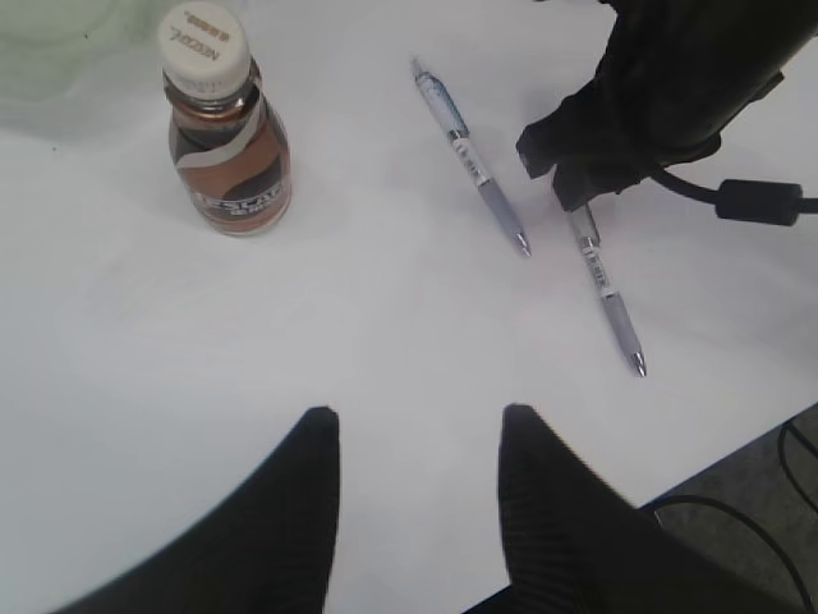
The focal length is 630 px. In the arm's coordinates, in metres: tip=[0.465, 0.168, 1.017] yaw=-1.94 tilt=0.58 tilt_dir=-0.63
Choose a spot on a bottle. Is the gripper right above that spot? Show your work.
Bottle: pixel (228, 140)
Spot straight below the gripper: (339, 422)
Gap right in the image ≈ -0.059 m
Gap up in the image ≈ 0.122 m
Image right, in the arm's axes = (cos(yaw), sin(yaw)) = (cos(-1.94), sin(-1.94)) = (-0.361, -0.933)
Image up, in the arm's axes = (-sin(yaw), cos(yaw)) = (0.933, -0.361)
Move = gap right × image right + gap up × image up = -0.059 × (-0.361, -0.933) + 0.122 × (0.933, -0.361) = (0.135, 0.011) m
Goal = tip + move = (0.465, 0.168) + (0.135, 0.011) = (0.600, 0.179) m
Distance to move = √(0.135² + 0.011²) = 0.135 m
Lined up (within 0.02 m)? 0.135 ≥ 0.02, so no
